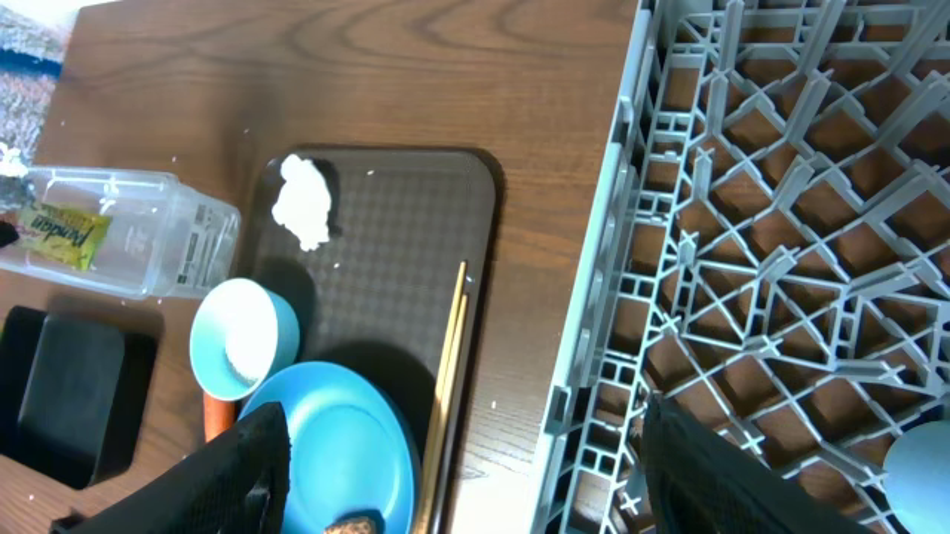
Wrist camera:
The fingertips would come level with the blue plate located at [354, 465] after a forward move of 10.1 inches.
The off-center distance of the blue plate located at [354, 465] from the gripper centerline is 4.3 inches left.
